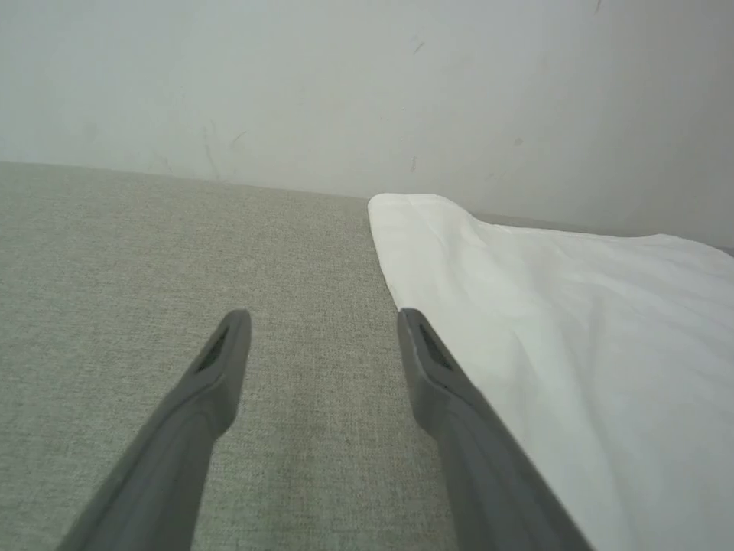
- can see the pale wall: YES
